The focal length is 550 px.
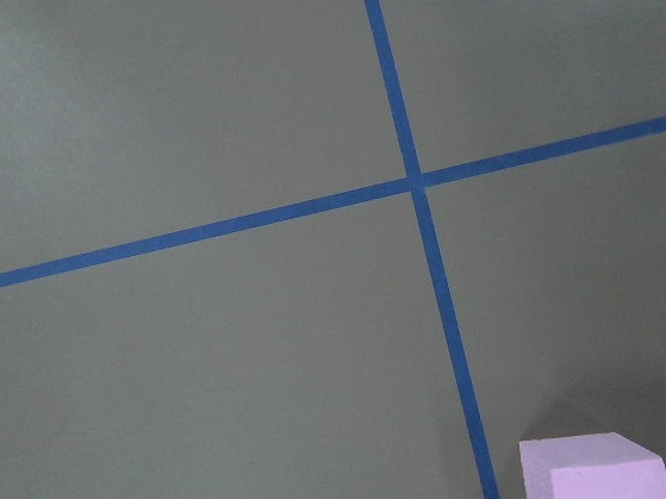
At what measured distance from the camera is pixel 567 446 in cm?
34.2

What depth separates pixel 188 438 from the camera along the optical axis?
0.376m

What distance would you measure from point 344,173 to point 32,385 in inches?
10.47

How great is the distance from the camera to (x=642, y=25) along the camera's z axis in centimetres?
38.2

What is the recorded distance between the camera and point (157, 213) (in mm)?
387

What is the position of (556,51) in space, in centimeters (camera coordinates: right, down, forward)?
(15.2, -13.4, 38.3)

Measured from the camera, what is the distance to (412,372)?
373mm

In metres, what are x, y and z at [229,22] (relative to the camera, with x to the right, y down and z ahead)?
(-0.074, -0.161, 0.394)

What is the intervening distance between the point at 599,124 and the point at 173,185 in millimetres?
294

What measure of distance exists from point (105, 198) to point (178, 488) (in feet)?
0.687

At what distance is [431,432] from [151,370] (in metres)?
0.196

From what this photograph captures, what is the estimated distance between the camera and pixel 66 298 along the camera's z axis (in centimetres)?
38.6

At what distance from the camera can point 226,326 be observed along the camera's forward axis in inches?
14.96

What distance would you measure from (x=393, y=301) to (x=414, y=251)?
37 millimetres

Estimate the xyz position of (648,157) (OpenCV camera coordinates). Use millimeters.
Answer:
(210, -61, 375)

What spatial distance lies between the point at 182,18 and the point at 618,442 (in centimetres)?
40.3

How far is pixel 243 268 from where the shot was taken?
1.254 ft

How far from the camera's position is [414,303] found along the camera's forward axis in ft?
1.232
